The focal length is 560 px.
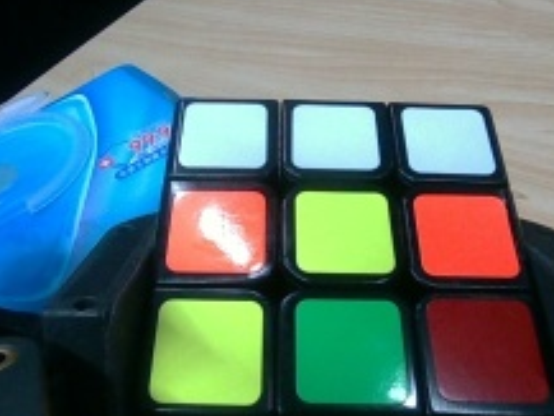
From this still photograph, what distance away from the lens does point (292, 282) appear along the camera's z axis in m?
0.071

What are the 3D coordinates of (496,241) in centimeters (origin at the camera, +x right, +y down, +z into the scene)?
(3.0, 0.5, 7.5)

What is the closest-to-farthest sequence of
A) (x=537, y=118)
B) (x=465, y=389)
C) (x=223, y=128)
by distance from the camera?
(x=465, y=389), (x=223, y=128), (x=537, y=118)

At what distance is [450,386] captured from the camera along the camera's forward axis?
64 mm

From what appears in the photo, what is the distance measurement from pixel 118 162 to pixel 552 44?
0.258 metres

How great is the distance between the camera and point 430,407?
0.206 feet

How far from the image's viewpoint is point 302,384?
6.4 cm

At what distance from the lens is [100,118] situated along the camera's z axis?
0.874ft

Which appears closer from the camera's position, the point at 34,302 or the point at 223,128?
the point at 223,128

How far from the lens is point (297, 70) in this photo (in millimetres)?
384

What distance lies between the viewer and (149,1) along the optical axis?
21.34 inches

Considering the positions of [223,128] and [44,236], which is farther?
[44,236]

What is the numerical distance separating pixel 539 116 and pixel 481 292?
0.253 m

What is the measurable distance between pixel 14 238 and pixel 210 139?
0.177 meters

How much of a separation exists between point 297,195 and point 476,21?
0.339 m

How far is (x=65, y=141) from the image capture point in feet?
0.850

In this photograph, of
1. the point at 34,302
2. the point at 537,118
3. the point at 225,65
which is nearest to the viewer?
the point at 34,302

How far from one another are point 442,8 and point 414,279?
363 mm

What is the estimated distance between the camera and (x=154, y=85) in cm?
29.4

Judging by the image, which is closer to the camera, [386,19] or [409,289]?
[409,289]

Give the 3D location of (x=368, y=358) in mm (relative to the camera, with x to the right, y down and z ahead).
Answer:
(11, 18, 66)

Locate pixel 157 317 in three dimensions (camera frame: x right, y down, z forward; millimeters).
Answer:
(-15, 14, 69)
